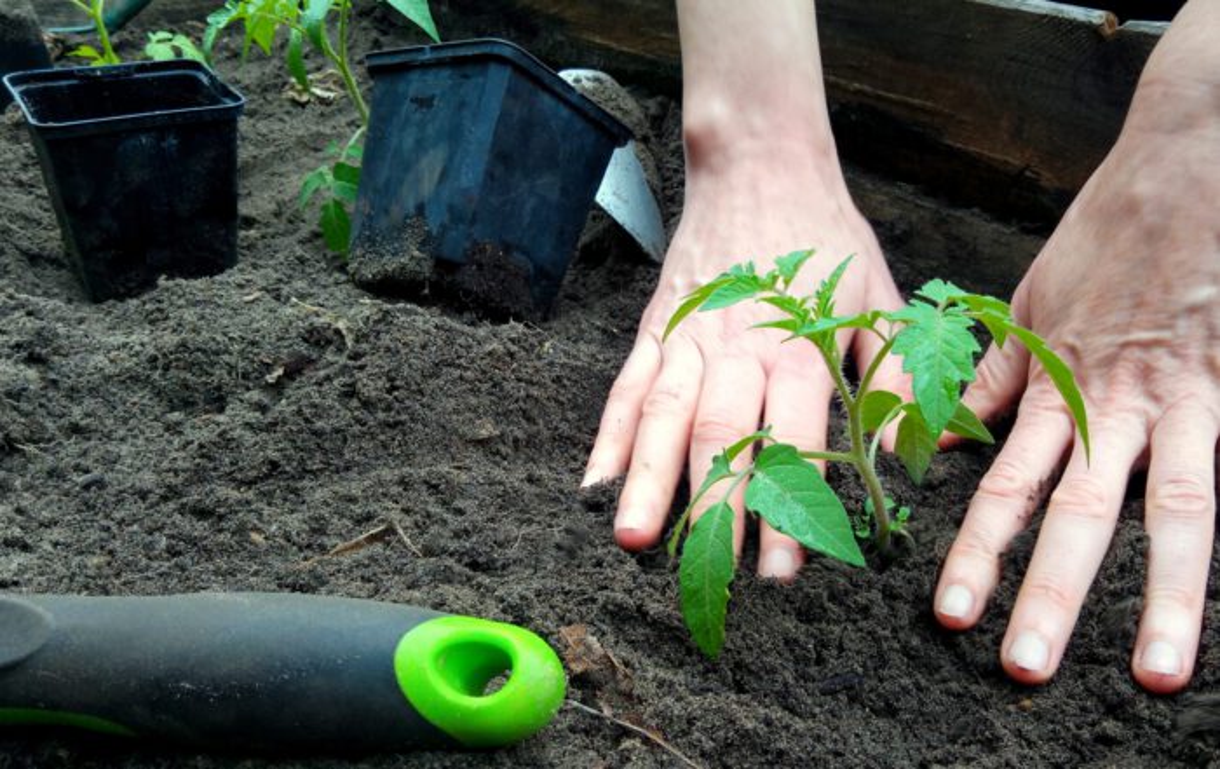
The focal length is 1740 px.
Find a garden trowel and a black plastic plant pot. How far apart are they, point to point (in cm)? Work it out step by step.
Garden trowel: pixel (623, 171), depth: about 73.5 cm
Black plastic plant pot: pixel (476, 176), depth: about 64.4 cm
Difference in the image plane: about 5.6 cm
Depth difference = 73.5 - 64.4 = 9.1 cm
Total distance = sqrt(difference in the image plane^2 + depth difference^2) = sqrt(5.6^2 + 9.1^2) = 10.7 cm
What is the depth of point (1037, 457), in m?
0.521
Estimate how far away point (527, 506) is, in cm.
53.2
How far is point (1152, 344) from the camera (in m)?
0.531
